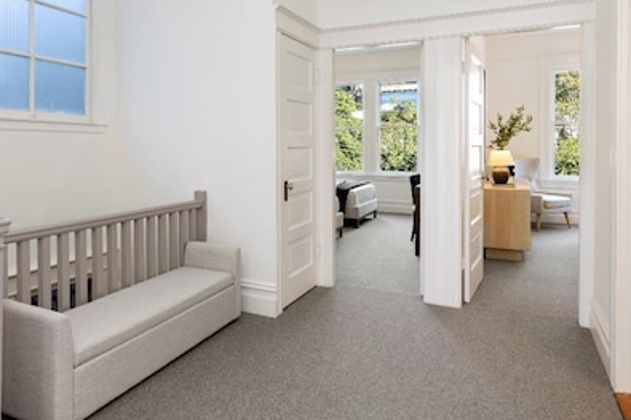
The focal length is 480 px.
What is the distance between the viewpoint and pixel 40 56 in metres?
3.26

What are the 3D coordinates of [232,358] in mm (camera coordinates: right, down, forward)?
(-494, 863, 2792)

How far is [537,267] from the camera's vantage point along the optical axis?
5061mm

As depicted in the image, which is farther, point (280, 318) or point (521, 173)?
point (521, 173)

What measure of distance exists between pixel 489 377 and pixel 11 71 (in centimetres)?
351

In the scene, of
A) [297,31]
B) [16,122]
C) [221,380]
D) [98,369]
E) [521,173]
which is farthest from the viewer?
[521,173]

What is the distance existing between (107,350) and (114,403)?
27cm

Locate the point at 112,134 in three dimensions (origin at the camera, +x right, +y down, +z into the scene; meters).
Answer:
(-1.71, -0.63, 3.86)

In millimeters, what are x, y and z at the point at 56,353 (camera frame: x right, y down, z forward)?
(-1078, 597, 1919)

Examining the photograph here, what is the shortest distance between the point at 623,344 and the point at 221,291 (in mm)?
2204

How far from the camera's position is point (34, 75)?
322 centimetres

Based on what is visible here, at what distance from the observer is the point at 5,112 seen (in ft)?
9.83

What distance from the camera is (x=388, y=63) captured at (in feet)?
28.0

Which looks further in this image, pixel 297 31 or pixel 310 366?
pixel 297 31

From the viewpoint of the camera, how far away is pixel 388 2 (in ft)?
12.3

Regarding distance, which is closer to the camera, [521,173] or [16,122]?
[16,122]

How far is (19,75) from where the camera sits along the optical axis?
123 inches

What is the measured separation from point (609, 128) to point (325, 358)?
1977 millimetres

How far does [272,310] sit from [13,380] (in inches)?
70.1

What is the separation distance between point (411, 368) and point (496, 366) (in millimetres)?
463

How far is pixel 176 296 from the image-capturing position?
9.08 ft

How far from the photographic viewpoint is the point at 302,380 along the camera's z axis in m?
2.55

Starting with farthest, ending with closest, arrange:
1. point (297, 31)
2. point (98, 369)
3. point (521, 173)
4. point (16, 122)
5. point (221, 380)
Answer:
point (521, 173) → point (297, 31) → point (16, 122) → point (221, 380) → point (98, 369)
